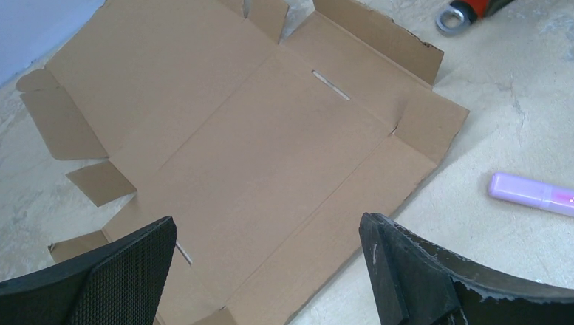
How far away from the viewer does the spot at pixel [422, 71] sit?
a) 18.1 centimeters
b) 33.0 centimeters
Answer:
b
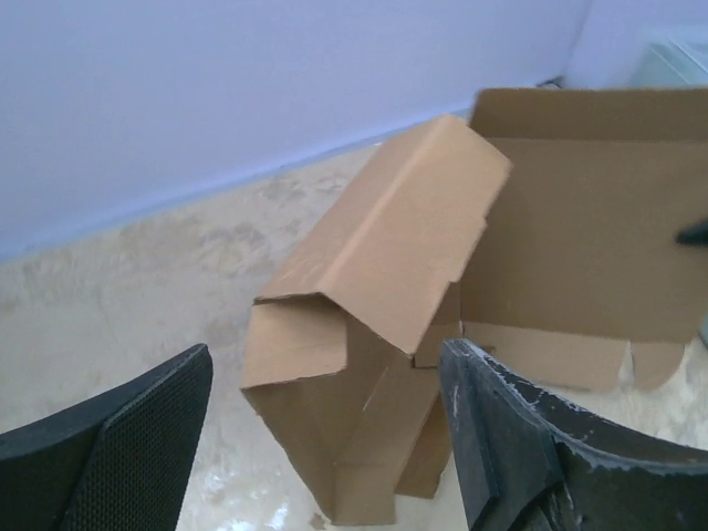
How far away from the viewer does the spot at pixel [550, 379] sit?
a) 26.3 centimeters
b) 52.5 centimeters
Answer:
b
